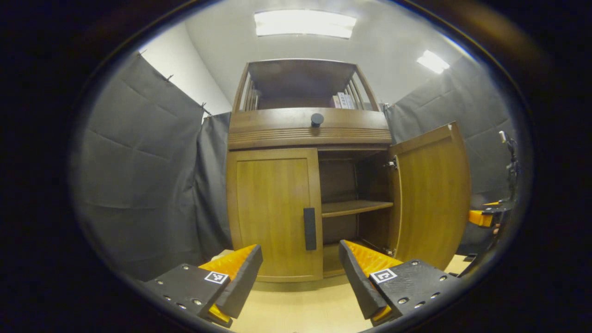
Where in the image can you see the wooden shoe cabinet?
[309,134]

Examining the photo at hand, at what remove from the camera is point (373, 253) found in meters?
0.103

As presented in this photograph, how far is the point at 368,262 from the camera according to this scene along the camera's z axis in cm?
9.2

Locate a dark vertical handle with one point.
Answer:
(309, 227)

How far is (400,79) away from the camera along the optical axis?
546mm

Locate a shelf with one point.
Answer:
(355, 206)

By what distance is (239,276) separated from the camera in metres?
0.080

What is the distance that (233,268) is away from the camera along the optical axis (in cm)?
9.0

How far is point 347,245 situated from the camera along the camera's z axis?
13.2 centimetres
